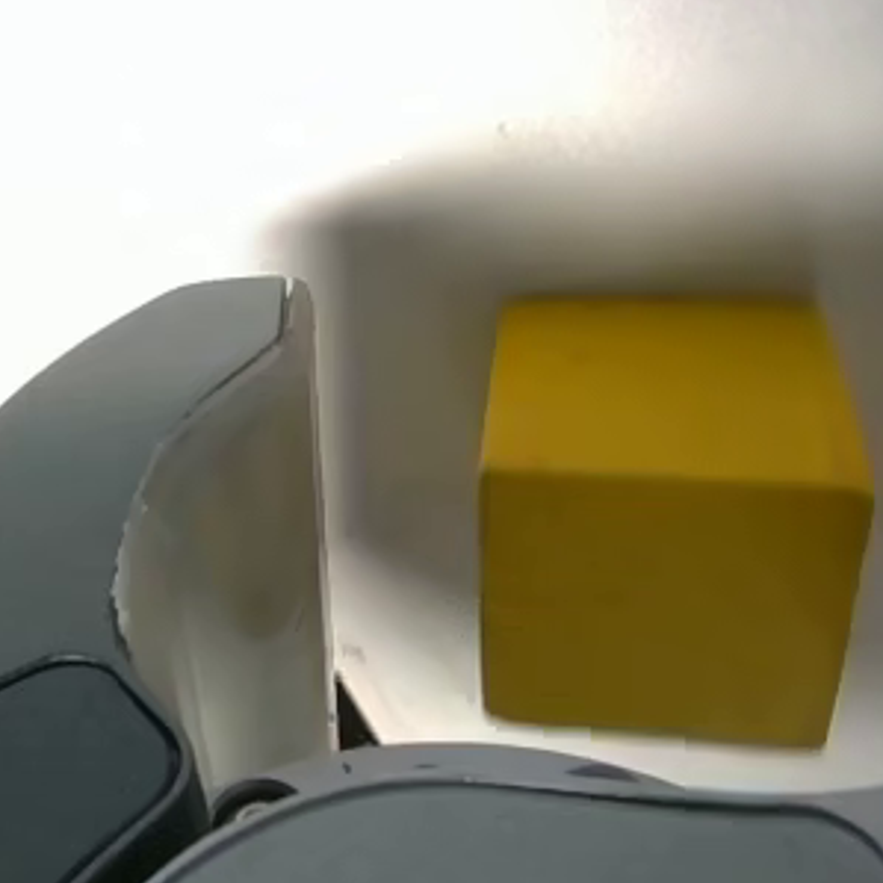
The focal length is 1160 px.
[INFO] estimated width of the yellow cube near (671, 476): 0.04 metres
